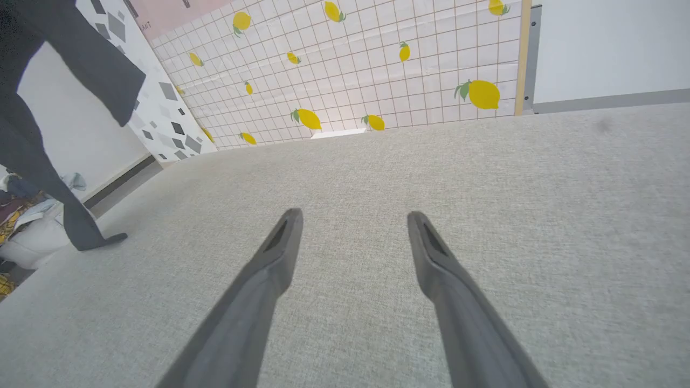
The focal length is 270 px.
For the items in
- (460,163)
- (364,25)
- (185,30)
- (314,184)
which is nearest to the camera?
(460,163)

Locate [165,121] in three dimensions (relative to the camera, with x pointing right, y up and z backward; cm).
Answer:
(-88.9, 35.7, -130.4)

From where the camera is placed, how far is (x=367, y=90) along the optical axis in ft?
2.839

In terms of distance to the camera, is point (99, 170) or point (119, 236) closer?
point (119, 236)

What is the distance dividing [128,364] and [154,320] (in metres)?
0.034

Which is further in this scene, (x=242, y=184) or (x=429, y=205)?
(x=242, y=184)

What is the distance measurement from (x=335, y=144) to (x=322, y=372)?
11.97 inches

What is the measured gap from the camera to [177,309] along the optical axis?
0.215 m

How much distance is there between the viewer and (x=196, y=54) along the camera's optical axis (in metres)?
0.992

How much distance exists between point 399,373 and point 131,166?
228.5 centimetres

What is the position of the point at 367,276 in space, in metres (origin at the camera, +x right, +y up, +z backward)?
(0.016, -0.058, -0.185)

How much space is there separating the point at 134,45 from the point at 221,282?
1.312 meters

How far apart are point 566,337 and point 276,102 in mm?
1051

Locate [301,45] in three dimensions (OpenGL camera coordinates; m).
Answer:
(-0.136, 0.471, -0.842)

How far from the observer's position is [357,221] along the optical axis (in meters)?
0.232

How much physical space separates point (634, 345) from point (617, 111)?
0.276m

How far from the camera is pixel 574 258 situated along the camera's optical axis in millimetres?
154

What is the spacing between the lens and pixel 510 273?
158mm

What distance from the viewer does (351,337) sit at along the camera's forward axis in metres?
0.157

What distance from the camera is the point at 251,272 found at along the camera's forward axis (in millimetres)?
74

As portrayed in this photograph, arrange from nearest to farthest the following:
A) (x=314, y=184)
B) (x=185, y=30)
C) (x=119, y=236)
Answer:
(x=314, y=184), (x=119, y=236), (x=185, y=30)

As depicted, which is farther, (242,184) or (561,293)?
(242,184)

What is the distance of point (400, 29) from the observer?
0.719 metres
